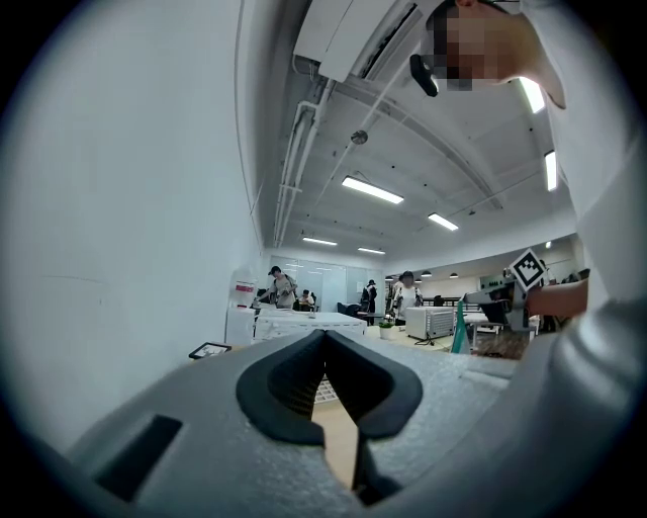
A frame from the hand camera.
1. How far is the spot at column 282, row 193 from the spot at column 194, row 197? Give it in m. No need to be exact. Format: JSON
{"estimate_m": 2.1}
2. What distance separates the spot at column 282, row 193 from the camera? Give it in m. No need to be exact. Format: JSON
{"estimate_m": 2.5}
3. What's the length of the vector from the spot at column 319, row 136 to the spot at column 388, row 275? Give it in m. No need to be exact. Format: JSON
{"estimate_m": 5.5}
